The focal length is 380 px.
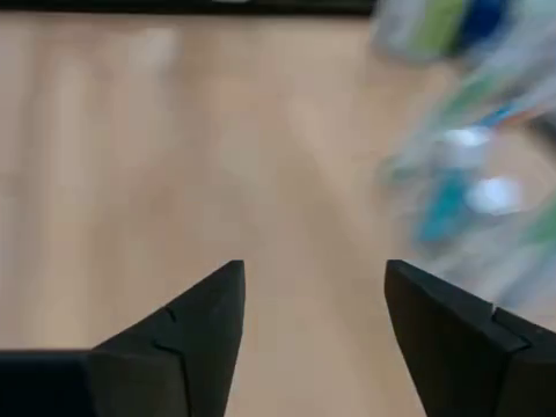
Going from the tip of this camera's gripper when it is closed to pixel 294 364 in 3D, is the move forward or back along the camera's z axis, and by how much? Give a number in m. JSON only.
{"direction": "forward", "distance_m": 0.119}

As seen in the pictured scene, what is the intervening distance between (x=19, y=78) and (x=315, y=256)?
32.9cm

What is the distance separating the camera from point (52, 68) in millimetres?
375

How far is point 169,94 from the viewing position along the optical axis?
0.38 metres

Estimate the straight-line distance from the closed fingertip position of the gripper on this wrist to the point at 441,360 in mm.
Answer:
42

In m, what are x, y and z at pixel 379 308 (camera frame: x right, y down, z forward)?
(0.071, 0.071, 0.264)

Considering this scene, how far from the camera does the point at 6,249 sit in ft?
0.79

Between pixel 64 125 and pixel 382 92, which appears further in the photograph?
pixel 382 92

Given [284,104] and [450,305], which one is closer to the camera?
[450,305]

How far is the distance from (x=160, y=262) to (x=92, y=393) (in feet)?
0.76

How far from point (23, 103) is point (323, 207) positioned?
11.16 inches

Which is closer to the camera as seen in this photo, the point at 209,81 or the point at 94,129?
the point at 94,129

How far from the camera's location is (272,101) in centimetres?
40.6

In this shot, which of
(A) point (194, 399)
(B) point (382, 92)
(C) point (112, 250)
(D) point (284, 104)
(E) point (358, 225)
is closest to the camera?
(A) point (194, 399)

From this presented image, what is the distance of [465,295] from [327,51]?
1.597 ft

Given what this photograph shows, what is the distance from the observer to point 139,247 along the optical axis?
0.26 metres

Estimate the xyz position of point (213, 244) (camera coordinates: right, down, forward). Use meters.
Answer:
(-0.047, 0.027, 0.274)

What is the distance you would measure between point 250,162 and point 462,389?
284 mm

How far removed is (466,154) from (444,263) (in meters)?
0.10

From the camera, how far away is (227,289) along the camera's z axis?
0.08 m

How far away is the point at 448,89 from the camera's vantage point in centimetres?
50.2

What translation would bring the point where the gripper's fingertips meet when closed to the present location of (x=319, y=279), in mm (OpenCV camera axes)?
(19, 32, 162)

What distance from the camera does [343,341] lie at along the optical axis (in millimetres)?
243

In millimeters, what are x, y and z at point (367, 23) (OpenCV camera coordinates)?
(143, -294, 596)

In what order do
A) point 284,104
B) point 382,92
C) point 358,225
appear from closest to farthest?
point 358,225, point 284,104, point 382,92

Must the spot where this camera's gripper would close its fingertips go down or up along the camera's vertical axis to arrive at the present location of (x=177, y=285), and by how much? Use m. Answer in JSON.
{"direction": "down", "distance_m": 0.032}

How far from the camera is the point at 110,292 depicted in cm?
23.6
